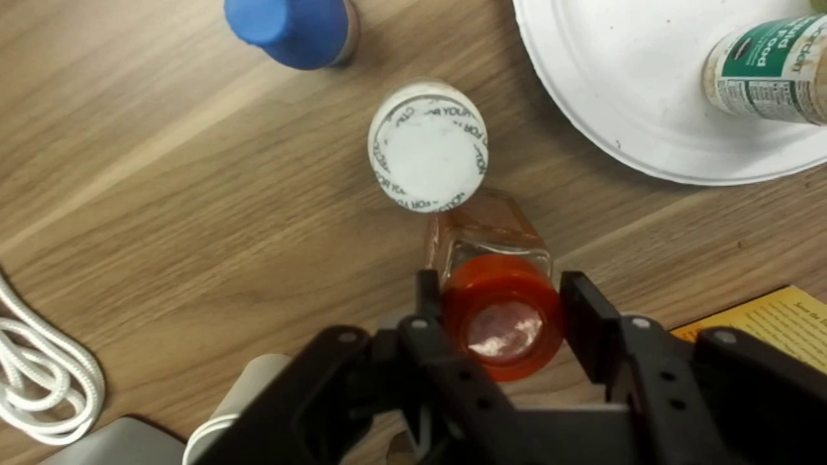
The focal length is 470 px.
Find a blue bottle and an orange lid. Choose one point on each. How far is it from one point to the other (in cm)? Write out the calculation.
Blue bottle: pixel (302, 30), depth ≈ 13.9 cm
Orange lid: pixel (501, 299), depth ≈ 15.3 cm
Difference across the image ≈ 10.1 cm
Depth difference = 15.3 - 13.9 = 1.4 cm
Straight-line distance = √(difference across the image² + depth difference²) = √(10.1² + 1.4²) = 10.2 cm
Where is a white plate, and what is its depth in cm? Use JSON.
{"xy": [618, 52], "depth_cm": 22.5}
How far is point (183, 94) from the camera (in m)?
0.232
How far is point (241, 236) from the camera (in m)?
0.259
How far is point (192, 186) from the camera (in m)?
0.249
